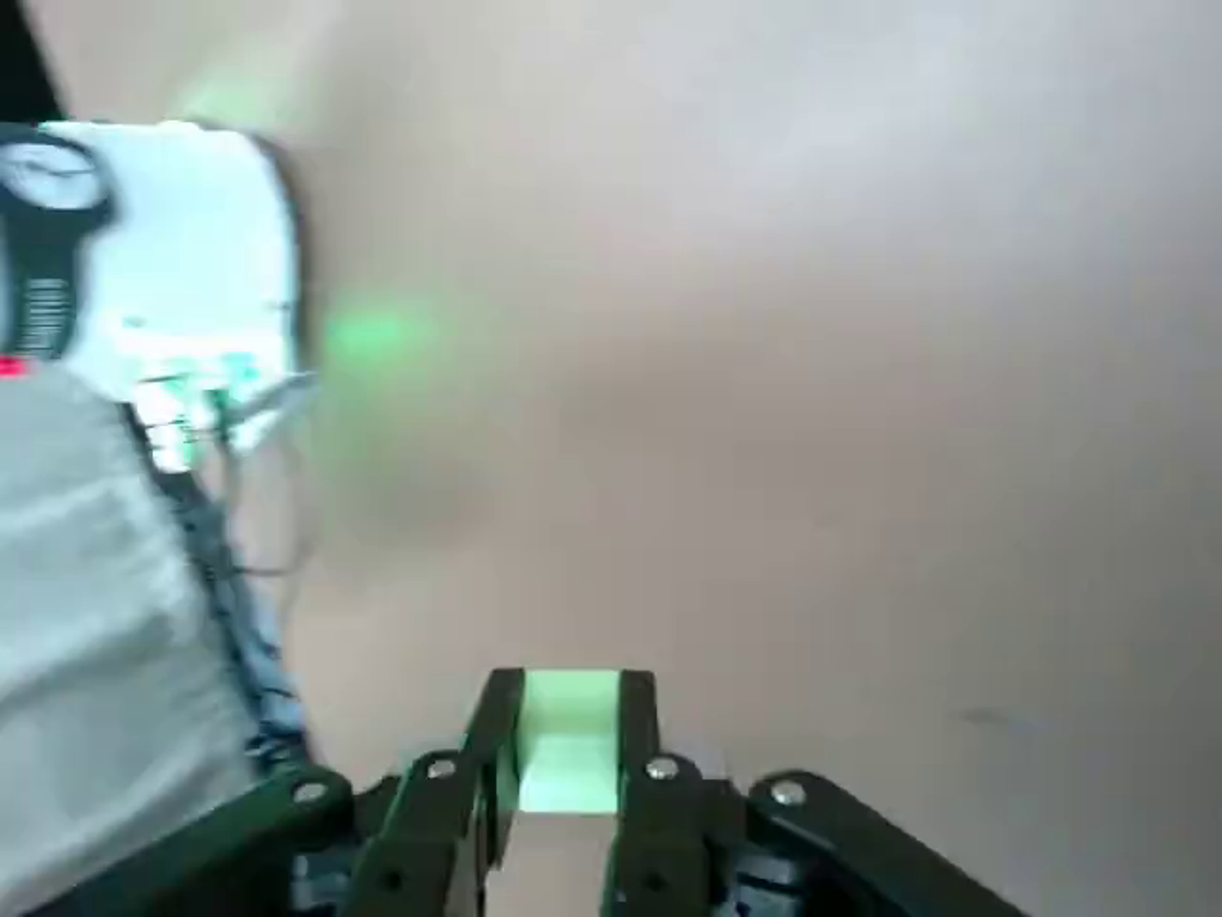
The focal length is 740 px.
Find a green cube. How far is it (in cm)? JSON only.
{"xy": [569, 761], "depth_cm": 13.3}
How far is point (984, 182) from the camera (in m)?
0.223
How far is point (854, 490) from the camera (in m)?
0.271
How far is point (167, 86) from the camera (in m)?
0.541
